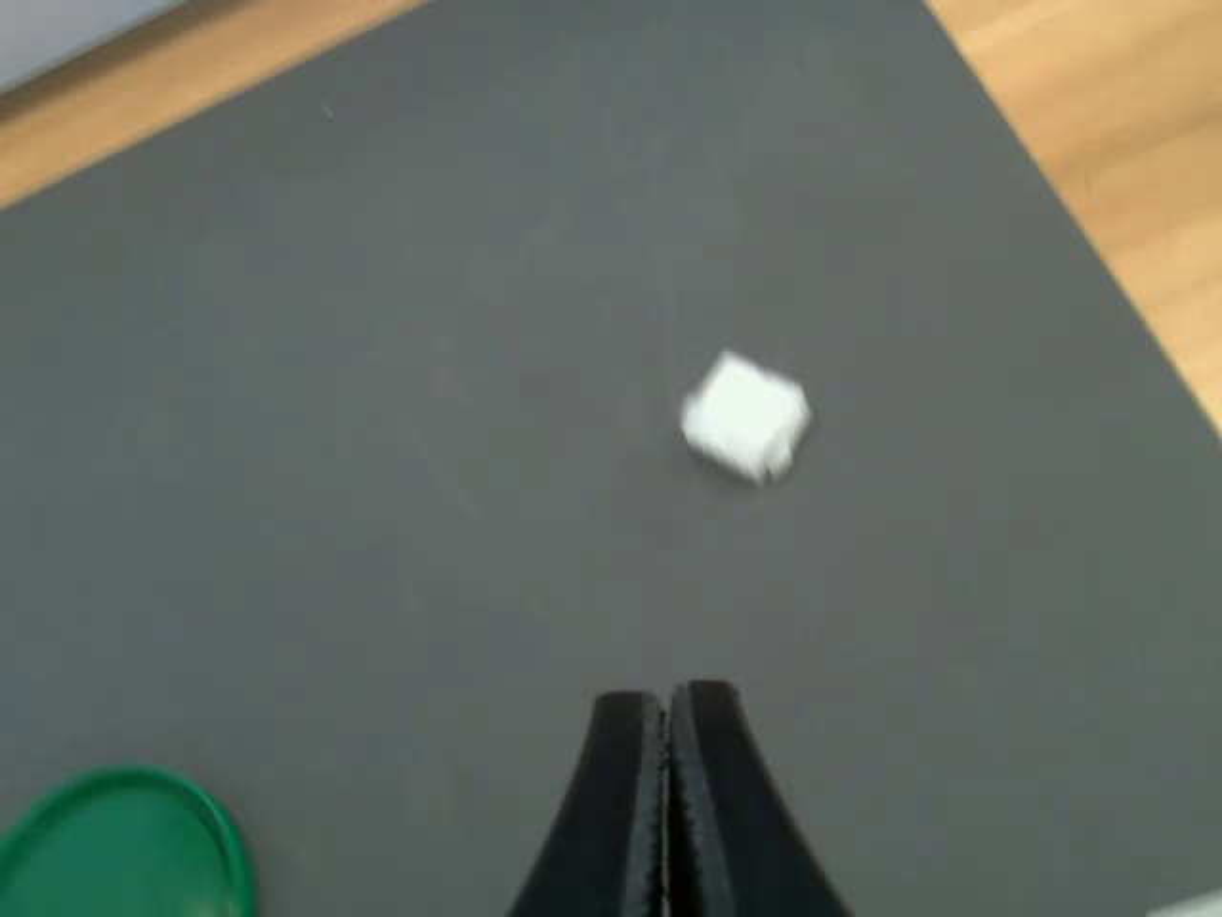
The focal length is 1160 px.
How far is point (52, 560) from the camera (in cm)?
36.1
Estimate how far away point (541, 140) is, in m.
0.38
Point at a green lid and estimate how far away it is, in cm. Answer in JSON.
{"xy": [134, 841], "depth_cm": 30.3}
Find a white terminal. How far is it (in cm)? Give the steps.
Location: (745, 419)
Endpoints: (693, 392), (798, 444)
Span in the image = sqrt((798 - 693)**2 + (444 - 392)**2) = 117 px
Physical span ~ 3.0 cm
Depth = focal length * physical span / span in the image = 1160 * 3.0 / 117 = 29.7 cm
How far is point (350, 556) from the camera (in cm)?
32.7
